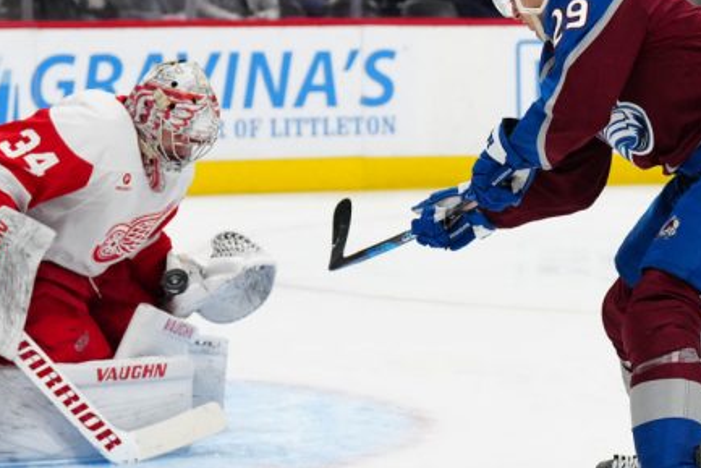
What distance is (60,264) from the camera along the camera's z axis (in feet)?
25.5

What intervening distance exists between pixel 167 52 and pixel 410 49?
4.09 ft

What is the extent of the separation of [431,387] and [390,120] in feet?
30.4

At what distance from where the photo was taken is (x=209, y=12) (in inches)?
714

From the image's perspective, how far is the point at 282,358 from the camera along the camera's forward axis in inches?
394

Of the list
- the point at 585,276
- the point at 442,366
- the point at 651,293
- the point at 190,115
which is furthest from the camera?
the point at 585,276

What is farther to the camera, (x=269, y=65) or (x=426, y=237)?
(x=269, y=65)

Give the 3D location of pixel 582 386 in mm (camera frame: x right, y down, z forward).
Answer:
(533, 350, 9138)

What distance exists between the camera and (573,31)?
596cm

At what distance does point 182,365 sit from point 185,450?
168 millimetres

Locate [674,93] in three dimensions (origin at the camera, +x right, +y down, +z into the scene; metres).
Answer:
(0.50, -0.22, 6.18)

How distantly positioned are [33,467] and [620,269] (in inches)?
56.9

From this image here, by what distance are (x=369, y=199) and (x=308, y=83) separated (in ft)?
2.72

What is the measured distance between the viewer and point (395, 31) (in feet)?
60.1

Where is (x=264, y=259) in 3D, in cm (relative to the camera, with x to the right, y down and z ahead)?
(-18, 5, 824)

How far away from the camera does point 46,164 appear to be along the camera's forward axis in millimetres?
7307

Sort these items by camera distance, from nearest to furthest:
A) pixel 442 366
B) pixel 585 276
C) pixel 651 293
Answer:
pixel 651 293 → pixel 442 366 → pixel 585 276

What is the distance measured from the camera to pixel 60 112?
7510 millimetres

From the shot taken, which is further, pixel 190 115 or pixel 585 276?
pixel 585 276

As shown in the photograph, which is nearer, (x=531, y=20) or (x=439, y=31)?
(x=531, y=20)

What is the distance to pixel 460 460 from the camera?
7.65 metres

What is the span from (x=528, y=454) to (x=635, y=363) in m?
1.83

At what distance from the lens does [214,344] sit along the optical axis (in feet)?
26.7
